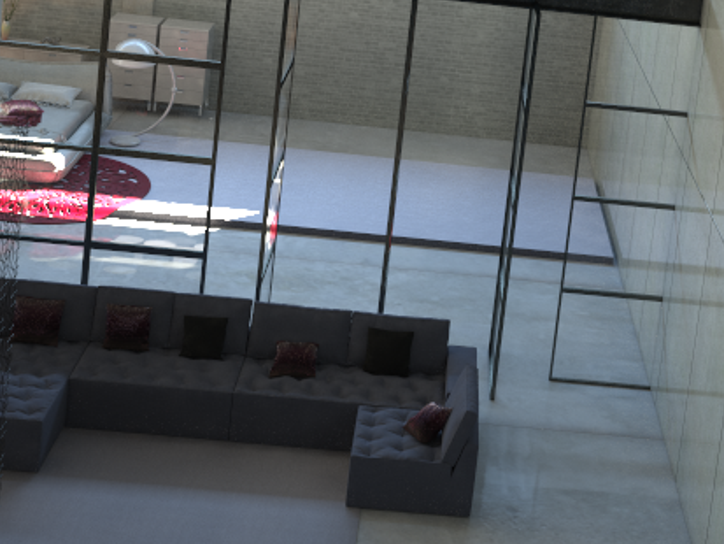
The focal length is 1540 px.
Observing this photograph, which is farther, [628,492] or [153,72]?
[153,72]

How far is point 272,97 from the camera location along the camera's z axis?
22156mm

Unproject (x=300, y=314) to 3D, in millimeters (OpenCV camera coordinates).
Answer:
(-509, 340, 13689)

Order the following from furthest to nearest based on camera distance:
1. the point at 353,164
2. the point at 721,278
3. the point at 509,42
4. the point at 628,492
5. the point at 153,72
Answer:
the point at 509,42 > the point at 353,164 > the point at 153,72 > the point at 628,492 > the point at 721,278

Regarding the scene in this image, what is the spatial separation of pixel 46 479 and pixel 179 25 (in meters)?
3.94

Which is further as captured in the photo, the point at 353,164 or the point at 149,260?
the point at 353,164

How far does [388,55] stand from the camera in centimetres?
2184

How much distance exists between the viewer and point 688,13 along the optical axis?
13487 millimetres

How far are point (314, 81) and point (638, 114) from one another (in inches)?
350

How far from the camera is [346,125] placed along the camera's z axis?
72.8ft

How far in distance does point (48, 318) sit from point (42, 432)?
1.38m

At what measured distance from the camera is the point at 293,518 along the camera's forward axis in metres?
12.2

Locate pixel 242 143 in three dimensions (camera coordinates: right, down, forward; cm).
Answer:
(-159, -171, 2096)

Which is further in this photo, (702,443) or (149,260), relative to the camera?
(149,260)

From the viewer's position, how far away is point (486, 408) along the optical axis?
1417cm

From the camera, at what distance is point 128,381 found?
43.1 ft

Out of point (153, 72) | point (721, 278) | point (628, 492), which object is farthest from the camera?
point (153, 72)

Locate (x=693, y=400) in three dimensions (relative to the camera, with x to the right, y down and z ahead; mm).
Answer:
(2642, 1028, 12575)

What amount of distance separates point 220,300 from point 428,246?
4583 mm

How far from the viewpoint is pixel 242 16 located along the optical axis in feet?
71.4

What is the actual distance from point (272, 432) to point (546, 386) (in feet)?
9.21

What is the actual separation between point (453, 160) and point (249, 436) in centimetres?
854

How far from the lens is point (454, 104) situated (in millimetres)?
22027
